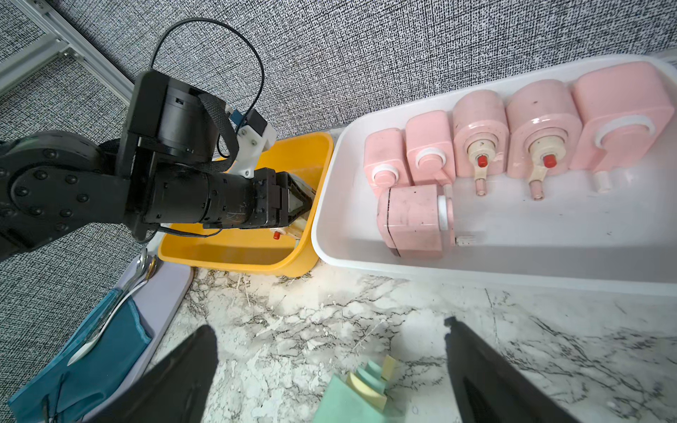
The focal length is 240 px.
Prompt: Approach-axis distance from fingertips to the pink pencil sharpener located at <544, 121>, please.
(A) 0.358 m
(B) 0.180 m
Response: (B) 0.180 m

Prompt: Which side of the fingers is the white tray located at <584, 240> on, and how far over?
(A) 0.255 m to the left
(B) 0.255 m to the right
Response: (B) 0.255 m to the right

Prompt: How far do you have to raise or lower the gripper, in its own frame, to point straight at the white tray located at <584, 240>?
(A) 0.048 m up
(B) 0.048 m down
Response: (B) 0.048 m down

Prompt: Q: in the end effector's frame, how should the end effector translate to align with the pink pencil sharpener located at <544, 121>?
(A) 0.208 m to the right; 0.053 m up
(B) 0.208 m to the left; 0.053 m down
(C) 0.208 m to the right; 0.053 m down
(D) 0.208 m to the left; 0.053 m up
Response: (A) 0.208 m to the right; 0.053 m up

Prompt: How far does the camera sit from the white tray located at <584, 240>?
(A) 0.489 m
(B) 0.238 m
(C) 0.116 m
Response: (B) 0.238 m

